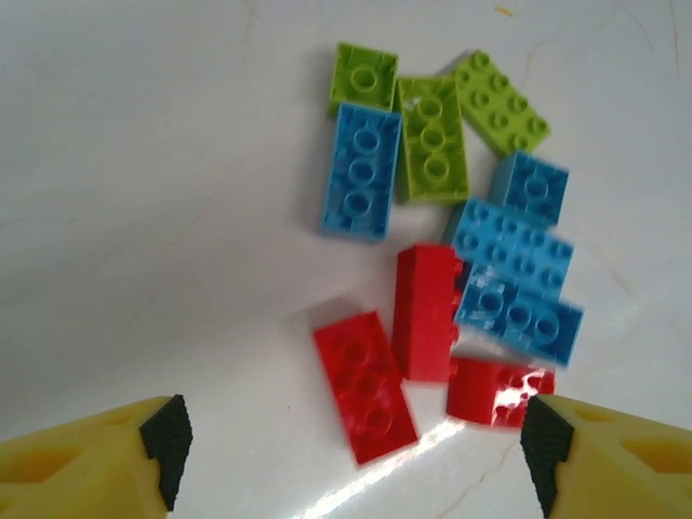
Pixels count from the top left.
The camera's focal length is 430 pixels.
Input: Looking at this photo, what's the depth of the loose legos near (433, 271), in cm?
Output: 19 cm.
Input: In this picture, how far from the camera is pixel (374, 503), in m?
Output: 0.21 m.
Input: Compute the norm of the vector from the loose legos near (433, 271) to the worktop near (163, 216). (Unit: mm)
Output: 132 mm.
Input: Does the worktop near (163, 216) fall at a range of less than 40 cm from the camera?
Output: Yes.
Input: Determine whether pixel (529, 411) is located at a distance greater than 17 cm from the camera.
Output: No.
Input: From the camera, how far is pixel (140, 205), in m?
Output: 0.21 m.
